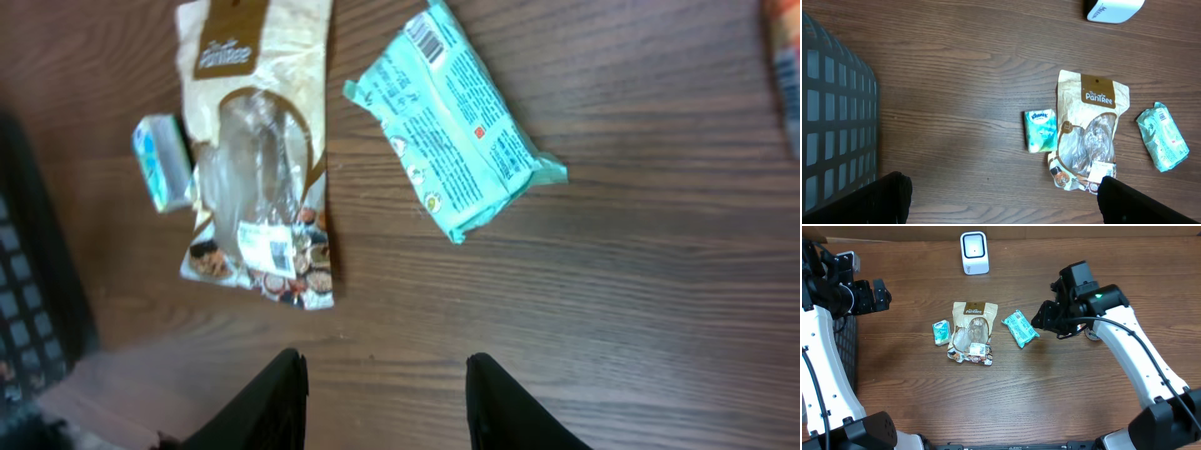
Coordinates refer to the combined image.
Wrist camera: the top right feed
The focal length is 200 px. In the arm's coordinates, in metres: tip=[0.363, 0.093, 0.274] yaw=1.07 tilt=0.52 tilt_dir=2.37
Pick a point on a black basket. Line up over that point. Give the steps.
Black basket: at (836, 112)
Where the gripper would land: (978, 137)
Error right in the image ≈ -0.151 m
Error up in the image ≈ 0.037 m
Image right, in the arm's axes = (cos(yaw), sin(yaw)) = (cos(1.07), sin(1.07)) = (0.480, 0.877)
Image up, in the arm's axes = (-sin(yaw), cos(yaw)) = (-0.877, 0.480)
Move = error right × image right + error up × image up = -0.151 × (0.480, 0.877) + 0.037 × (-0.877, 0.480) = (-0.105, -0.115) m
Target = tip + move = (0.363, 0.093) + (-0.105, -0.115) = (0.258, -0.022) m
Distance to move = √((-0.105)² + (-0.115)²) = 0.156 m
Lined up already (within 0.02 m)? 0.156 ≥ 0.02, so no
